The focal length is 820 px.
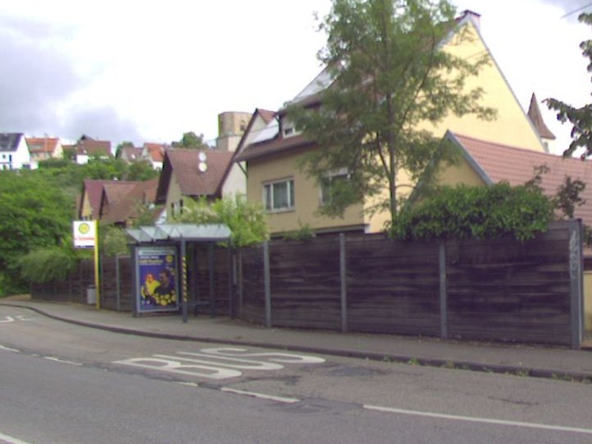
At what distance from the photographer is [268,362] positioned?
14.4 m

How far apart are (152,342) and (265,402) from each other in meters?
10.0

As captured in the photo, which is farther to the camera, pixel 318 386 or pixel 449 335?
pixel 449 335

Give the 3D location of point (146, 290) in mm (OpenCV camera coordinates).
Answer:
(-4629, 2150, 27315)

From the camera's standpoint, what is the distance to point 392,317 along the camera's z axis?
1625cm

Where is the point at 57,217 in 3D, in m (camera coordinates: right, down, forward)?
(-13.87, -0.16, 51.95)

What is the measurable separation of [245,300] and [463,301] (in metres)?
9.02

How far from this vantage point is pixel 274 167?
38.5 metres

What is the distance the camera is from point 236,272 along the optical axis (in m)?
24.0

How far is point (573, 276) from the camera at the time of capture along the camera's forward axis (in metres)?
12.7

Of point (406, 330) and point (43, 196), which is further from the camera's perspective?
point (43, 196)

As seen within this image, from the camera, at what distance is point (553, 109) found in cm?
1490

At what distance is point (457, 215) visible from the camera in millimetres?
14404

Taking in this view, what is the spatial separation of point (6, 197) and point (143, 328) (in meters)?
32.2

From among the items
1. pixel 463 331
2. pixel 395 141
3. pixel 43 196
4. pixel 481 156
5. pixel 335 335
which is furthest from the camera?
pixel 43 196

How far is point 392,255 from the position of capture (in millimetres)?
16365

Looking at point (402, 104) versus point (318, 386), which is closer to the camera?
point (318, 386)

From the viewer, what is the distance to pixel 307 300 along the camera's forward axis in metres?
18.7

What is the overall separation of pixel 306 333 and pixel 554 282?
7118 millimetres

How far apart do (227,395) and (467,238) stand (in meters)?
5.57

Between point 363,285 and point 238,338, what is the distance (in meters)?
2.85

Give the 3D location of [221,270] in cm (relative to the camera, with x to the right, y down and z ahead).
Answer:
(-217, 146, 2561)

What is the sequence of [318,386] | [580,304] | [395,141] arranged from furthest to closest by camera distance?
[395,141] > [580,304] > [318,386]
